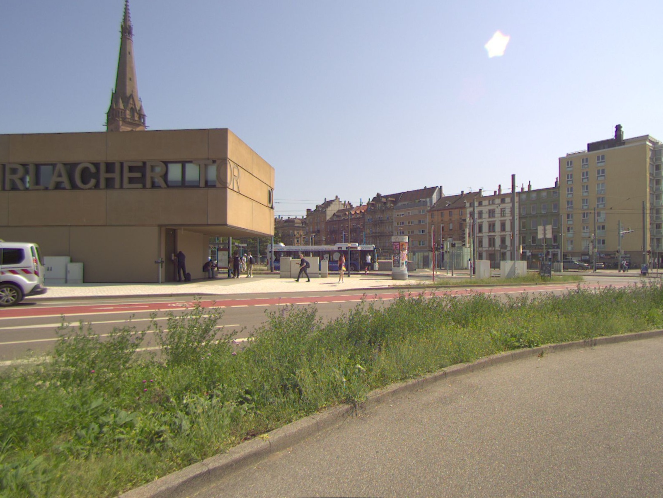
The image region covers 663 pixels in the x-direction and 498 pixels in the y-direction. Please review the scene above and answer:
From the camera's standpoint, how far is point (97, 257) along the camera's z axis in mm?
21226

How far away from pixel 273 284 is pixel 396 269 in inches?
392

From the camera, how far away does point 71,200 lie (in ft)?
70.5

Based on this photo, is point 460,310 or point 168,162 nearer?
point 460,310

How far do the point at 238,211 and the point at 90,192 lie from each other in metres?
7.42

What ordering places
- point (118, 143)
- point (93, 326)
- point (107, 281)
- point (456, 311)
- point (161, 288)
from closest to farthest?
point (456, 311) < point (93, 326) < point (161, 288) < point (107, 281) < point (118, 143)

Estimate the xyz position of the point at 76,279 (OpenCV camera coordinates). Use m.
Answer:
(-12.51, 1.47, 20.45)

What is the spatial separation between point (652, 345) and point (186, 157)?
2008 cm

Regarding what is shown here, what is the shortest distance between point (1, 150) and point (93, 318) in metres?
18.6

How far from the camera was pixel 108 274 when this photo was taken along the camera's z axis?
21171 millimetres

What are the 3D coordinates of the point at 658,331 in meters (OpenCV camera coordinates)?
(6.32, 1.53, 7.69)

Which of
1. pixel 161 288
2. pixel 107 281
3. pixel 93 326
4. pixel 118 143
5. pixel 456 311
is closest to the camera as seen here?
pixel 456 311

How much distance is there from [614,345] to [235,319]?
7.53 metres

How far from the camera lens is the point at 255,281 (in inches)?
841

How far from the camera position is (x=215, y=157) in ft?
67.4

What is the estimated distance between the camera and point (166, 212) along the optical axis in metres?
20.9

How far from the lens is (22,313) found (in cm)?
969

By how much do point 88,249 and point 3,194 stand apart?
5.44 m

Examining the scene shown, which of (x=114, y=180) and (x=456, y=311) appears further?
(x=114, y=180)

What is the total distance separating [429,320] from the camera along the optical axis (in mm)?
5984

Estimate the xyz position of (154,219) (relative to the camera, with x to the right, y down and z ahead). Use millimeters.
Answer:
(-8908, -1437, 20896)

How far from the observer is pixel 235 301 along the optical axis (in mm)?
12638

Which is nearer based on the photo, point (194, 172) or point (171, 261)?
point (194, 172)
